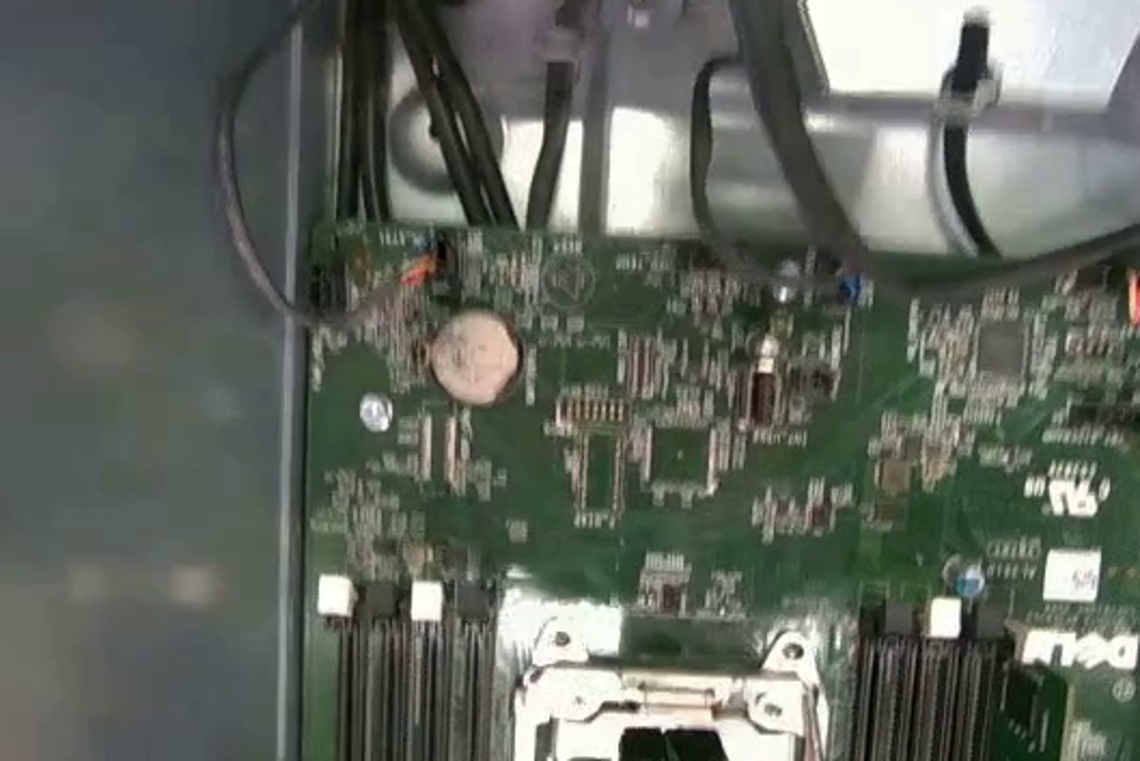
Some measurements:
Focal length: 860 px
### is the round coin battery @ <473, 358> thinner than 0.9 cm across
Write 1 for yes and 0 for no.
0

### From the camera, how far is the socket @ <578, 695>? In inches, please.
8.0

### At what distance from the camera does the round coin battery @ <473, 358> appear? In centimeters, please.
19.6

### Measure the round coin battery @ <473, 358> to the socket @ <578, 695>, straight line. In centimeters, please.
8.3

